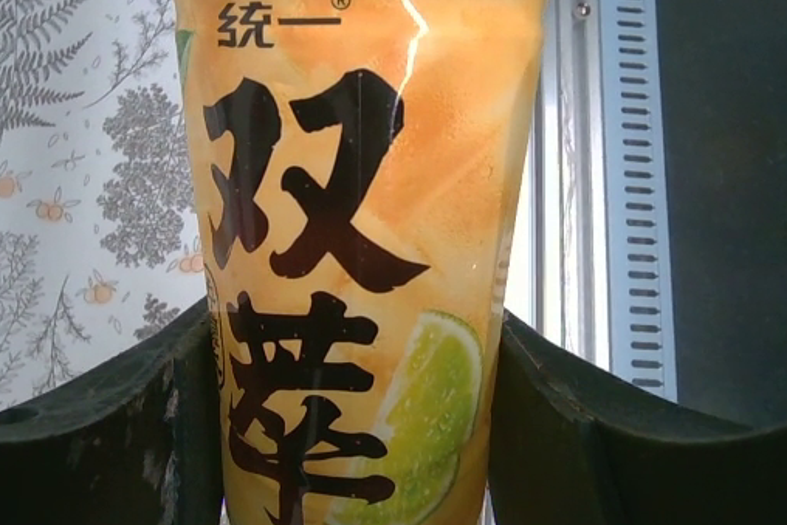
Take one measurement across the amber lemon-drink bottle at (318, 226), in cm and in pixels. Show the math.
Physical size ≈ 4.8 cm
Opposite edges: (200, 226), (510, 226)
Size in pixels = 510 - 200 = 310 px
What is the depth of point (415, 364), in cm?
9.0
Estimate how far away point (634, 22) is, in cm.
42.0
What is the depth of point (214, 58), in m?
0.082
